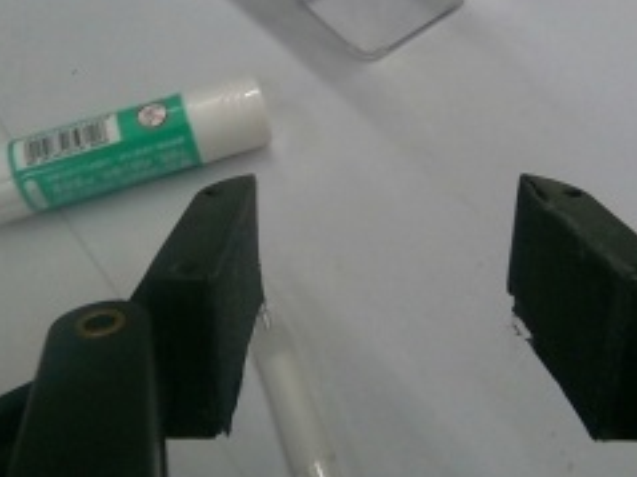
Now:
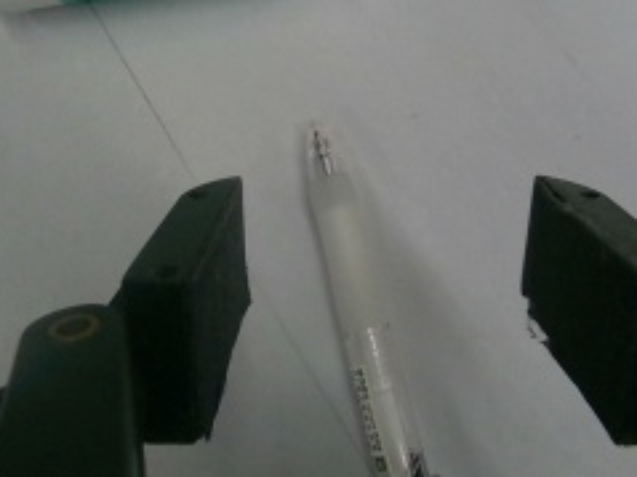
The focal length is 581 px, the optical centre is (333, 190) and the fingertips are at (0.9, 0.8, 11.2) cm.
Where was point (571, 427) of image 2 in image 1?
out of view
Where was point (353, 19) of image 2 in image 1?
[279, 193]
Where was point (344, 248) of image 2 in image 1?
[287, 390]
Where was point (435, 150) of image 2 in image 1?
[359, 292]
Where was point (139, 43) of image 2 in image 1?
[101, 237]
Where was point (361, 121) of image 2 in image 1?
[292, 277]
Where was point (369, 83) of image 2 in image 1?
[296, 244]
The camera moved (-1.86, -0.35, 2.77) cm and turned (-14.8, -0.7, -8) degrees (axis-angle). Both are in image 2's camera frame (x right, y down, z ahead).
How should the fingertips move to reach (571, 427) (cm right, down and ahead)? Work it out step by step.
Same point in image 1: out of view, so can't triangulate
Depth by eye: about 14.3 cm
Right of the camera = (x - centre x) * depth / focal length = (571 - 333) * 14.3 / 581 = 5.9 cm
Down from the camera = (y - centre y) * depth / focal length = (427 - 190) * 14.3 / 581 = 5.8 cm
Offset = (right, down, depth) - fingertips = (5.9, 5.8, 14.3) - (0.9, 0.8, 11.2) = (5.0, 5.0, 3.1) cm
Would the fingertips close on that exact spot? no
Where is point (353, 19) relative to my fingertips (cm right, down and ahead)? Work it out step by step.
Same point in image 1: (279, 193)
Lens distortion: small
With the camera's turn undone = (279, 193) rotated by (14.8, 0.7, 8) degrees = (295, 33)
Parallax in x = 295 - 353 = -58 px
Pixels from centre = 295 - 333 = -38 px
Depth = (focal length * move right - pixels from centre * move ahead) / parallax = (581 * (-1.86) - (-38) * 2.77) / (-58) = (-1080.66 - (-105.26)) / (-58) = -975.4 / (-58) = 16.8 cm
Right of the camera = (x - centre x) * depth / focal length = (353 - 333) * 16.8 / 581 = 0.6 cm
Down from the camera = (y - centre y) * depth / focal length = (19 - 190) * 16.8 / 581 = -4.9 cm
Offset = (right, down, depth) - fingertips = (0.6, -4.9, 16.8) - (0.9, 0.8, 11.2) = (-0.3, -5.7, 5.6) cm
Would the fingertips close on that exact spot? no
